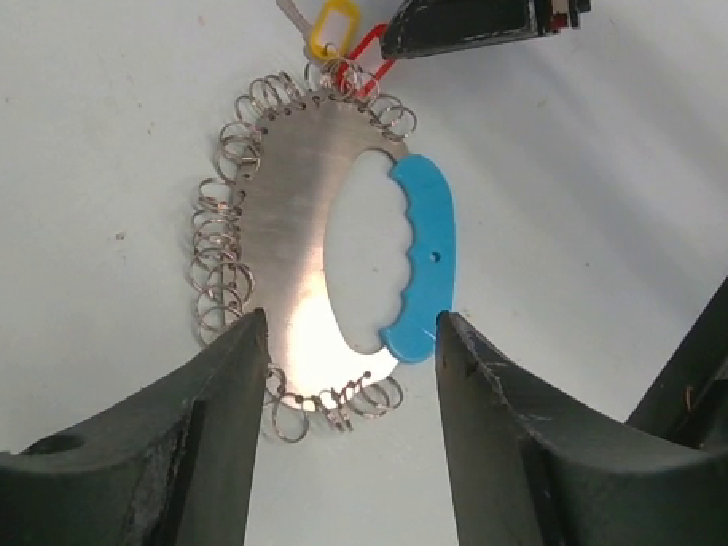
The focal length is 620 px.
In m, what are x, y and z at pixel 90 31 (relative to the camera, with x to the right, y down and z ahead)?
(-0.144, -0.128, 0.320)

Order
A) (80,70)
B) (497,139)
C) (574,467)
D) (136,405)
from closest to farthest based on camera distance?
(574,467) < (136,405) < (80,70) < (497,139)

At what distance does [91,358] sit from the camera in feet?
0.901

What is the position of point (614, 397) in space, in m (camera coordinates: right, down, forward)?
(0.140, 0.069, 0.352)

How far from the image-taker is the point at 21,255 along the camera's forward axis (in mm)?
278

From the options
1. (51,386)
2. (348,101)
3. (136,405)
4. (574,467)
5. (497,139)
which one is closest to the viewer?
(574,467)

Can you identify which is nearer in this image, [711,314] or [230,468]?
[230,468]

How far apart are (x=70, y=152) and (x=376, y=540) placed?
0.235 metres

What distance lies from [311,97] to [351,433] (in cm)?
18.3

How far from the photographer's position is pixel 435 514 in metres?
0.302

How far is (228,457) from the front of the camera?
0.350 feet

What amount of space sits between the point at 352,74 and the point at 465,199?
0.324ft

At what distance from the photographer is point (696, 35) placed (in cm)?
46.8

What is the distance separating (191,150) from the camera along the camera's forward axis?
31.8 centimetres

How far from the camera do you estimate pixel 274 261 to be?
314mm

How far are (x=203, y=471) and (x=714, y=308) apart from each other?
396mm

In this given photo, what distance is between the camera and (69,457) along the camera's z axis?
6.7 cm

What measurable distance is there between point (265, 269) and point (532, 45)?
0.243 metres

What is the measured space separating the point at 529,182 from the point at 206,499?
1.060ft

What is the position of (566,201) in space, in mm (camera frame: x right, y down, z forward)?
(124, -44, 381)

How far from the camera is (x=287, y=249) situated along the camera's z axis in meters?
0.318

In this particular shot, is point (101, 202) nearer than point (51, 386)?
No

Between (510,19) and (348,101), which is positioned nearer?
(510,19)
